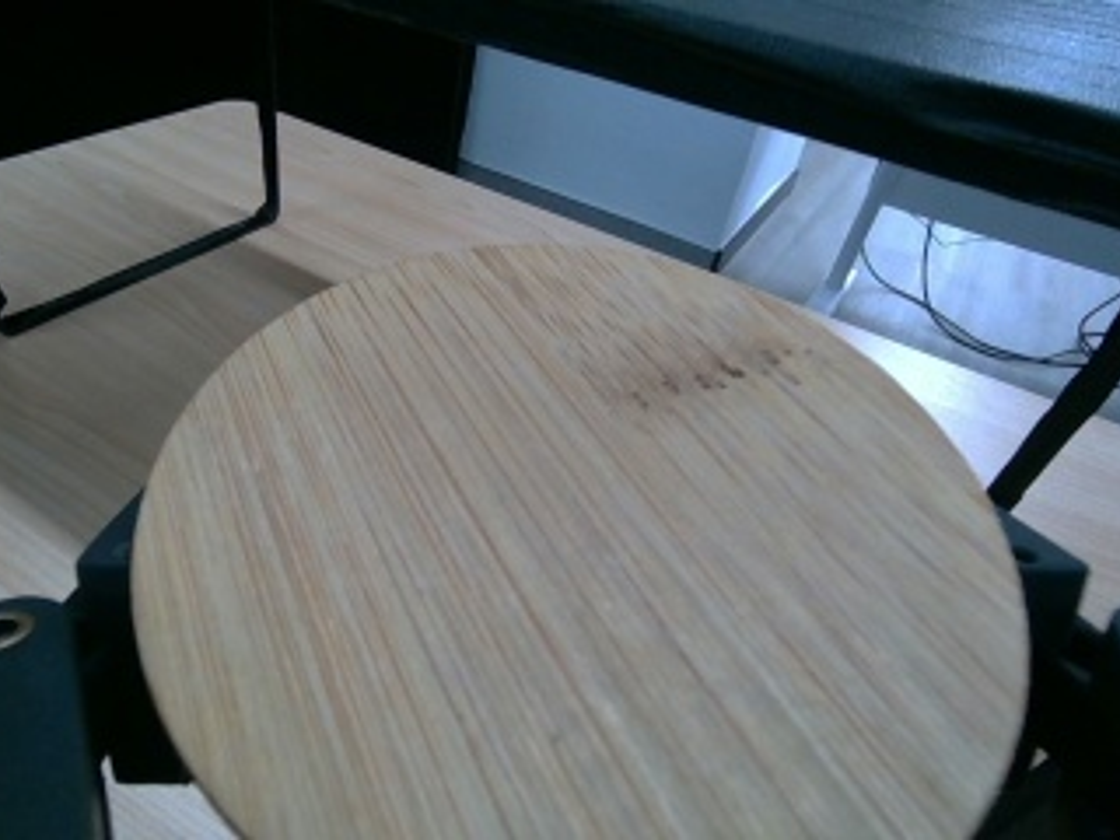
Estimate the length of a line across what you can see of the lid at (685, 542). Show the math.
Physical span ≈ 7.9 cm
Opposite edges: (134, 542), (1002, 542)
Apparent span = 1002 - 134 = 868 px
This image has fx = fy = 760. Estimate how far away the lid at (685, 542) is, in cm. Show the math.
Depth = focal length · physical span / apparent span = 760 · 7.9 / 868 = 6.9 cm
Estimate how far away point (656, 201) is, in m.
1.841
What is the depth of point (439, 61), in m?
1.732
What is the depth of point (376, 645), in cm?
6.3
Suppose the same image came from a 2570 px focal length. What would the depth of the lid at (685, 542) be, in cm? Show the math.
Depth = focal length · physical span / apparent span = 2570 · 7.9 / 868 = 23.4 cm
